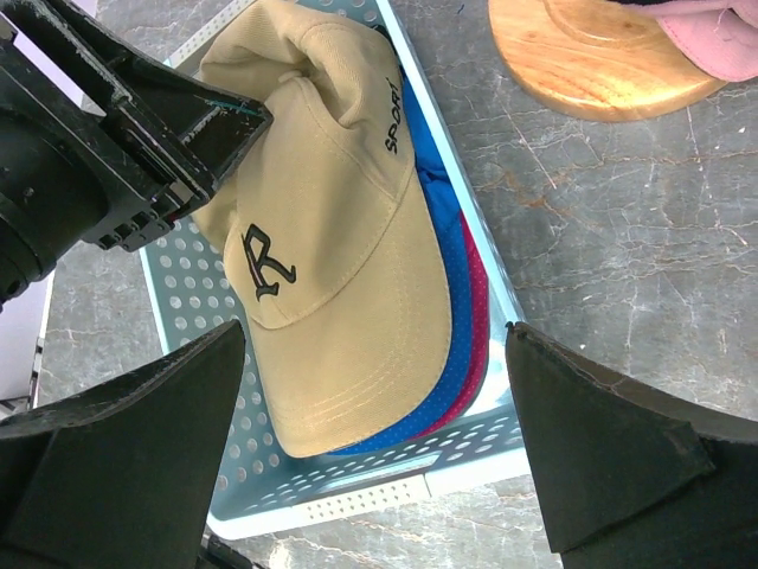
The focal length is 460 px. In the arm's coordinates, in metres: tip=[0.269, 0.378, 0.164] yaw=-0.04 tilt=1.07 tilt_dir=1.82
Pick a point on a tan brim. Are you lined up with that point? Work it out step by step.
Tan brim: at (351, 368)
Going straight down, the gripper lands at: (476, 338)
Error right in the picture ≈ -0.062 m
Error up in the picture ≈ -0.017 m
Picture right, in the arm's axes = (cos(yaw), sin(yaw)) = (cos(-0.04), sin(-0.04)) = (0.999, -0.040)
Picture up, in the arm's axes = (-sin(yaw), cos(yaw)) = (0.040, 0.999)
Move = error right × picture right + error up × picture up = -0.062 × (0.999, -0.040) + (-0.017) × (0.040, 0.999) = (-0.063, -0.015) m
Goal = tip + move = (0.269, 0.378) + (-0.063, -0.015) = (0.206, 0.363) m
Distance to move = √((-0.063)² + (-0.015)²) = 0.065 m
Lined up (within 0.02 m)? 0.065 ≥ 0.02, so no
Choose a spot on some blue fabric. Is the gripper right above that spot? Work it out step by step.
Blue fabric: at (443, 204)
Going straight down, the gripper lands at: (476, 338)
Error right in the picture ≈ -0.014 m
Error up in the picture ≈ 0.075 m
Picture right, in the arm's axes = (cos(yaw), sin(yaw)) = (cos(-0.04), sin(-0.04)) = (0.999, -0.040)
Picture up, in the arm's axes = (-sin(yaw), cos(yaw)) = (0.040, 0.999)
Move = error right × picture right + error up × picture up = -0.014 × (0.999, -0.040) + 0.075 × (0.040, 0.999) = (-0.011, 0.075) m
Goal = tip + move = (0.269, 0.378) + (-0.011, 0.075) = (0.258, 0.453) m
Distance to move = √((-0.011)² + 0.075²) = 0.076 m
Lined up (within 0.02 m)? 0.076 ≥ 0.02, so no
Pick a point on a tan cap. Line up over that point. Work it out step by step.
Tan cap: at (320, 224)
Going straight down, the gripper lands at: (476, 338)
Error right in the picture ≈ -0.062 m
Error up in the picture ≈ 0.058 m
Picture right, in the arm's axes = (cos(yaw), sin(yaw)) = (cos(-0.04), sin(-0.04)) = (0.999, -0.040)
Picture up, in the arm's axes = (-sin(yaw), cos(yaw)) = (0.040, 0.999)
Move = error right × picture right + error up × picture up = -0.062 × (0.999, -0.040) + 0.058 × (0.040, 0.999) = (-0.060, 0.060) m
Goal = tip + move = (0.269, 0.378) + (-0.060, 0.060) = (0.209, 0.438) m
Distance to move = √((-0.060)² + 0.060²) = 0.085 m
Already lined up (within 0.02 m)? 0.085 ≥ 0.02, so no
